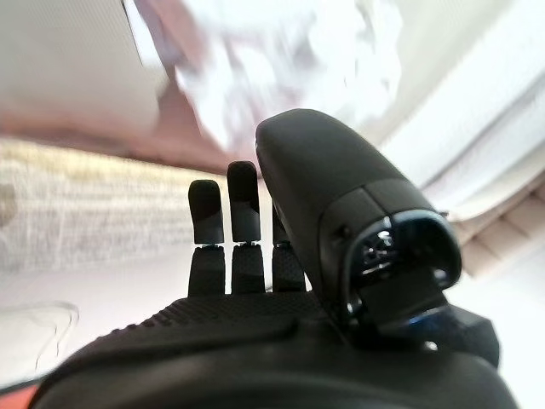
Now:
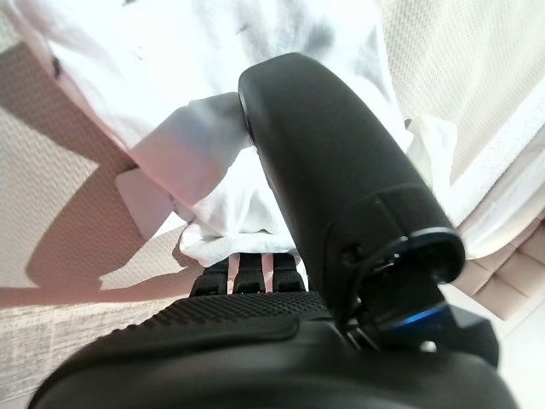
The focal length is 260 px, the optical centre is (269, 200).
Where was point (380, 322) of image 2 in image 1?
on the gripper
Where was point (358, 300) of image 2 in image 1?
on the gripper
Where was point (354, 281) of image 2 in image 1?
on the gripper
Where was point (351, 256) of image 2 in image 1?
on the gripper
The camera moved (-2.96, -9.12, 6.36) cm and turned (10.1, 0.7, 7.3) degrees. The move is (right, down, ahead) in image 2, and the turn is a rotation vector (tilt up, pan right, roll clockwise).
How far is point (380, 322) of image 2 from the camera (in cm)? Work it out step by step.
Same point in image 1: it moves with the camera, so can't triangulate
Depth by eye ≈ 4.9 cm
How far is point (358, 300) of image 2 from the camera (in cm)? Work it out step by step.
Same point in image 1: it moves with the camera, so can't triangulate
Depth by eye ≈ 5.3 cm
